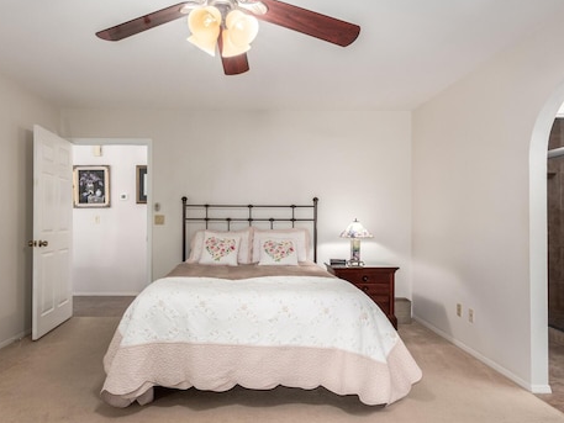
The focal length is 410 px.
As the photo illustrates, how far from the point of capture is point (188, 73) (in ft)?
11.6

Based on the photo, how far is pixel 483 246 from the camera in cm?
340

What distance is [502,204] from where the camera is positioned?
10.3 feet

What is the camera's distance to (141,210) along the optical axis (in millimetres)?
5820

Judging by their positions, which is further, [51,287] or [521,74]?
[51,287]

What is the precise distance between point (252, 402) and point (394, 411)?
2.80ft

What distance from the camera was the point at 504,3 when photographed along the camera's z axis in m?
2.50

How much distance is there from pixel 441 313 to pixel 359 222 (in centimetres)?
131

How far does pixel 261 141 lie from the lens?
4769mm

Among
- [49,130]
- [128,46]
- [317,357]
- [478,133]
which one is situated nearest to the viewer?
[317,357]

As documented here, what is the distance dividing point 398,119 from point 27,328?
4.62 meters

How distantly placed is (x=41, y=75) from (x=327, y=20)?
9.56ft

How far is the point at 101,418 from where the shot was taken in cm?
226

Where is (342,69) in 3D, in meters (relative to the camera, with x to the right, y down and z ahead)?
(0.51, -1.21, 3.54)

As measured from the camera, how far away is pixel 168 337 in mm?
2384

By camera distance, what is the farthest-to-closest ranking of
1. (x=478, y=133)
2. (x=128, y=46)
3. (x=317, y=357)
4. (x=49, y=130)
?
(x=49, y=130)
(x=478, y=133)
(x=128, y=46)
(x=317, y=357)

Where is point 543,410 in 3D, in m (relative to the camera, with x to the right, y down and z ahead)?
(1.56, 1.19, 2.53)

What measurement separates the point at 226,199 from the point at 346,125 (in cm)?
166

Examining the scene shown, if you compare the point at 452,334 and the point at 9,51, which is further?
the point at 452,334

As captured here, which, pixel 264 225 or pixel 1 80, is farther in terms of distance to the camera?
pixel 264 225

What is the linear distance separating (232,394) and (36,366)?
162cm

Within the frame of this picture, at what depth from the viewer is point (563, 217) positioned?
432 centimetres

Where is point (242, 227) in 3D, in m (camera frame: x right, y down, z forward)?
(-0.47, 0.19, 4.74)
